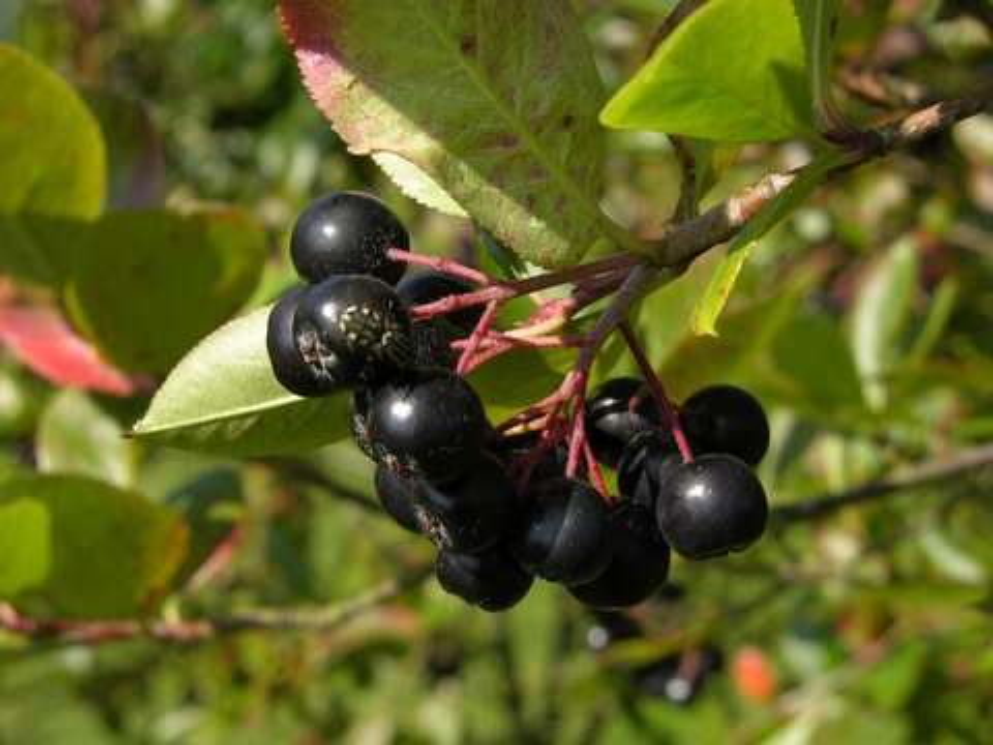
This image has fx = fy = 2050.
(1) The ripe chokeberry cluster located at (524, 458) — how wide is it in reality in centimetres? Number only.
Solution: 4.7
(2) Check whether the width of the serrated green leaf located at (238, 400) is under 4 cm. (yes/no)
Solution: Yes
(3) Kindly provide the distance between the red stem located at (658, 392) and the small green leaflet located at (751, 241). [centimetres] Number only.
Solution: 2.9
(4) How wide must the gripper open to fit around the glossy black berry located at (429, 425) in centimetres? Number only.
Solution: 1.0
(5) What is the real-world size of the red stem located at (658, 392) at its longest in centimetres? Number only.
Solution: 1.5
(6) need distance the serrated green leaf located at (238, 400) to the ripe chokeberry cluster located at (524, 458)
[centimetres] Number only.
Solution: 2.8
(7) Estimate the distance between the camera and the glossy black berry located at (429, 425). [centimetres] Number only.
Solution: 17.5
